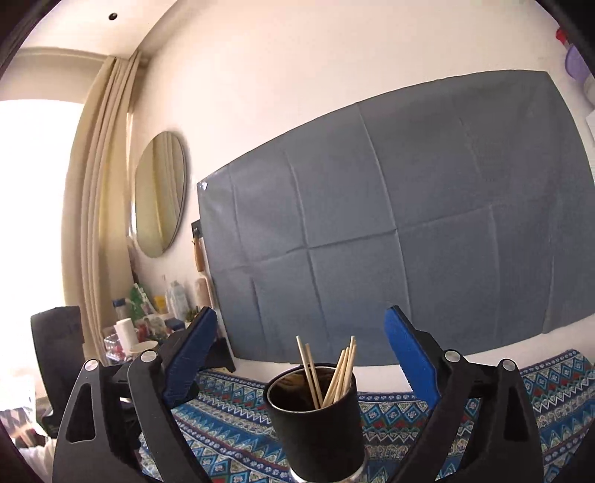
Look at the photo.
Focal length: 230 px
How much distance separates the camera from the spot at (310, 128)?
~50.7 cm
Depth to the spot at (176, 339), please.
~8.2 cm
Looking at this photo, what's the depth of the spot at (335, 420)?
~18.1 cm
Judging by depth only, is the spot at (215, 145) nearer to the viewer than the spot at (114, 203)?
yes
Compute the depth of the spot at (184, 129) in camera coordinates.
~77.9 cm
